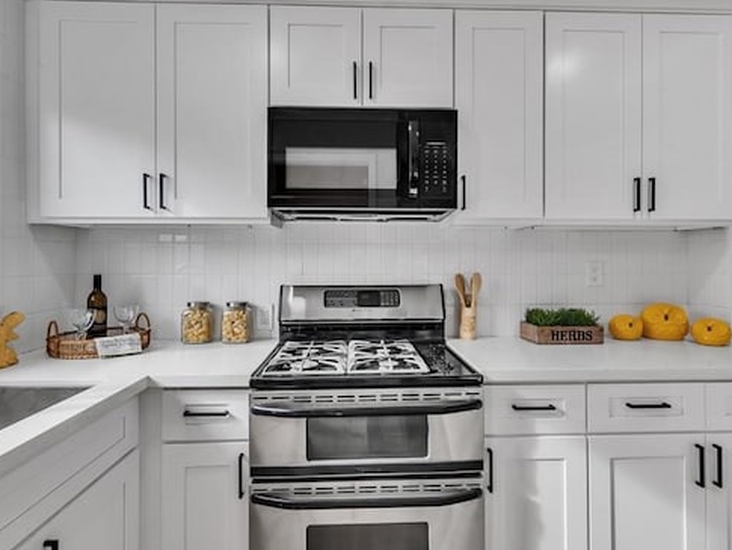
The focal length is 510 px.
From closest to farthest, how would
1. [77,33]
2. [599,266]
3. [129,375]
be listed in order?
[129,375]
[77,33]
[599,266]

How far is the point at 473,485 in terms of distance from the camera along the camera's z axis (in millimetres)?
1625

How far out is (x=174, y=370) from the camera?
64.9 inches

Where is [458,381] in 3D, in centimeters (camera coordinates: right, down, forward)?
(29, 33, 161)

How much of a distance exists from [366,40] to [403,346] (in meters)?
1.19

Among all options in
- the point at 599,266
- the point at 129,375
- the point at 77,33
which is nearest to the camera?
the point at 129,375

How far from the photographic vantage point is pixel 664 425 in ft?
5.61

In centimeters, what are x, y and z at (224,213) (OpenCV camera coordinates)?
(-54, -23, 192)

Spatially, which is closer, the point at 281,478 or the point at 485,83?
the point at 281,478

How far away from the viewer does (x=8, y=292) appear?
1823 millimetres

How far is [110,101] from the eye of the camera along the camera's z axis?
1.88 m

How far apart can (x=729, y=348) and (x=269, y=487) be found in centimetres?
185

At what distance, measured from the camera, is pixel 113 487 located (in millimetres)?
1449

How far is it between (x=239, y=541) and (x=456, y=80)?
1.77 meters

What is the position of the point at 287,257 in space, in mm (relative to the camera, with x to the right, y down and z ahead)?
(-349, -79, 2271)

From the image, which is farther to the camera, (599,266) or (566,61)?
(599,266)

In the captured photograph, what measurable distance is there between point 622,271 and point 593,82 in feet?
2.87

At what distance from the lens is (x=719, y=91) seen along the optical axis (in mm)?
1974

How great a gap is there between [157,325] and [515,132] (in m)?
1.71

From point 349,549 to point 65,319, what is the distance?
1.49 metres

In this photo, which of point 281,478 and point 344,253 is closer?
point 281,478

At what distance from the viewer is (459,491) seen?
63.5 inches

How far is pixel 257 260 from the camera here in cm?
227
